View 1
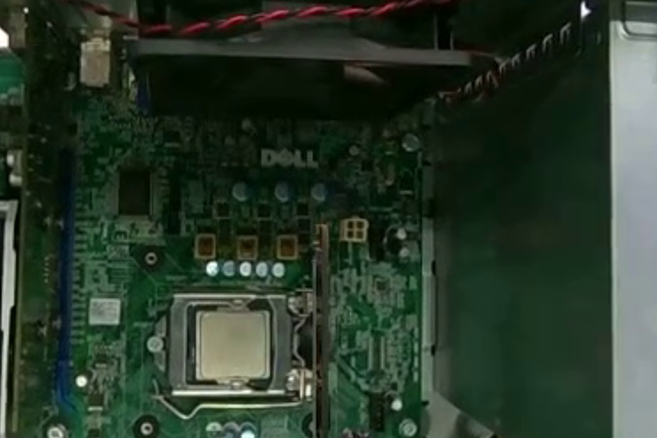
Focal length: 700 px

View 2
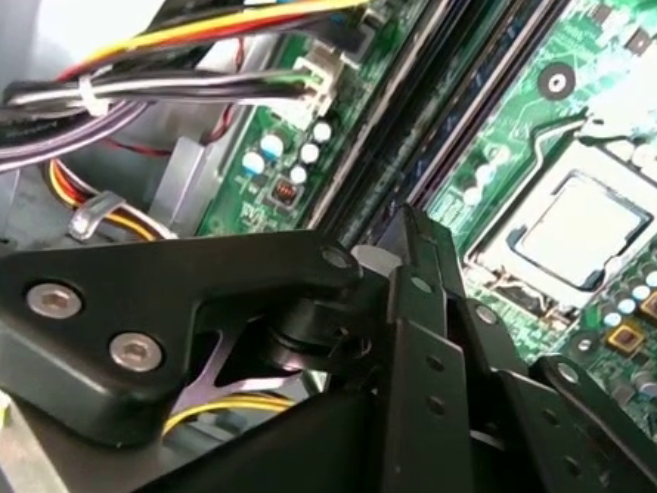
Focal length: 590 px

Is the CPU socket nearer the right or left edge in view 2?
right
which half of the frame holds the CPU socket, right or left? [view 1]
left
